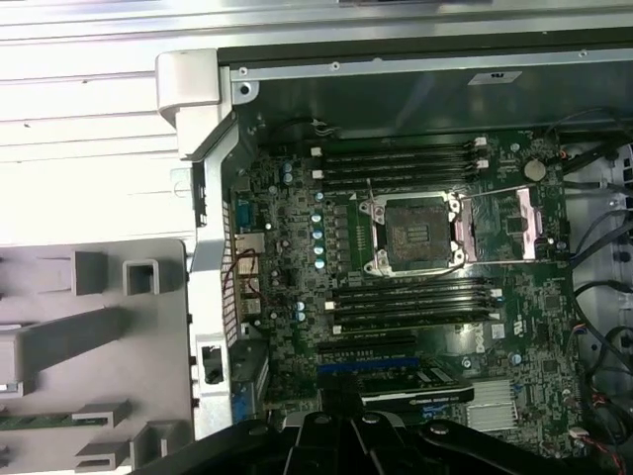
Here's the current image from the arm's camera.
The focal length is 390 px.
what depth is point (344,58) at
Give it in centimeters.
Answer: 21.1
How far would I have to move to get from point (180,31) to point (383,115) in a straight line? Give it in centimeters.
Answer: 22.9
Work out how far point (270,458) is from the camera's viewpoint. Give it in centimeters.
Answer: 10.4
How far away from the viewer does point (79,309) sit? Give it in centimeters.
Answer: 36.2
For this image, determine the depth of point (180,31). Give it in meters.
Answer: 0.382
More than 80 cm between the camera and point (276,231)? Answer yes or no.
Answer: no
